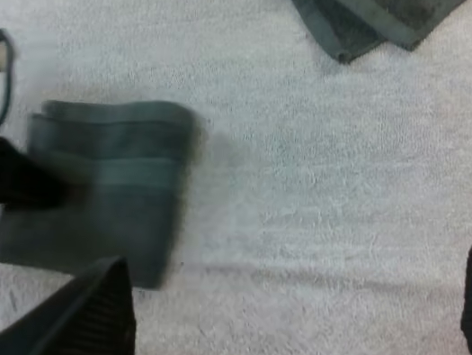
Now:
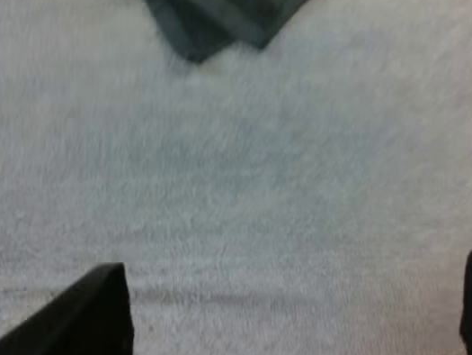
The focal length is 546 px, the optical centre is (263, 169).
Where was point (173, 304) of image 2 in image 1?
[325, 287]
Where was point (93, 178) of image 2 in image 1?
[244, 166]
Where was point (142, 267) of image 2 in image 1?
[293, 250]
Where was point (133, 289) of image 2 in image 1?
[285, 270]
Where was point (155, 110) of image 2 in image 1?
[305, 105]
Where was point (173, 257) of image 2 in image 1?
[324, 242]
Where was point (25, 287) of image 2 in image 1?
[180, 262]
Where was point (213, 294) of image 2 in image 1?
[367, 280]
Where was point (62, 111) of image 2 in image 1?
[215, 104]
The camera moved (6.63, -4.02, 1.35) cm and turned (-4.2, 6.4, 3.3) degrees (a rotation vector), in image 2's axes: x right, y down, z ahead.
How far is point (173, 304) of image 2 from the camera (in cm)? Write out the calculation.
In image 1: (325, 287)
Lens distortion: small
Corrected for the turn = (325, 287) rotated by (4.2, -6.4, -3.3) degrees = (269, 243)
Parallax in x = 269 - 173 = 96 px
Pixels from centre = 269 - 263 = 6 px
Depth = (focal length · move right - pixels from centre · move ahead) / parallax = (546 · 6.63 - 6 · 1.35) / 96 = (3619.98 - 8.1) / 96 = 3611.88 / 96 = 37.6 cm
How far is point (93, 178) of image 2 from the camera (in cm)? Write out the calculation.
In image 1: (244, 166)
Lens distortion: small
Corrected for the turn = (244, 166) rotated by (4.2, -6.4, -3.3) degrees = (181, 129)
Parallax in x = 181 - 93 = 88 px
Pixels from centre = 181 - 263 = -82 px
Depth = (focal length · move right - pixels from centre · move ahead) / parallax = (546 · 6.63 - (-82) · 1.35) / 88 = (3619.98 - (-110.7)) / 88 = 3730.68 / 88 = 42.4 cm
